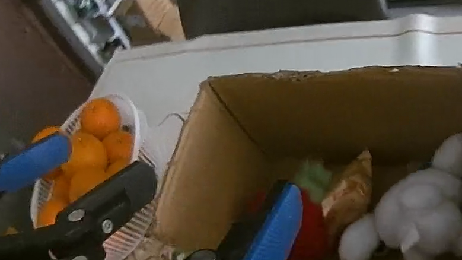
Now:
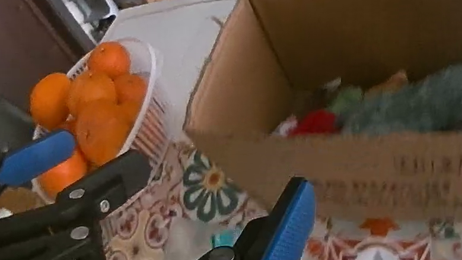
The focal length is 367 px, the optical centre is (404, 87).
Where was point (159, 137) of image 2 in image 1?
hidden
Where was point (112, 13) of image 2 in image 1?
[117, 35]
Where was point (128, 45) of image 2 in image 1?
[116, 101]
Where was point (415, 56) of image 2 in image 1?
[380, 140]
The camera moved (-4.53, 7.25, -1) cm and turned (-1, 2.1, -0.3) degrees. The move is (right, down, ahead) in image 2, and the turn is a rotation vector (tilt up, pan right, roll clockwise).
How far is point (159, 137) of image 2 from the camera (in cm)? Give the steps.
Match in image 1: hidden, so can't triangulate
Depth by eye ≈ 35.6 cm
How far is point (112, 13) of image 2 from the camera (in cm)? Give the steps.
Match in image 1: (117, 35)
Lens distortion: too large to triangulate
Depth by eye ≈ 137.1 cm
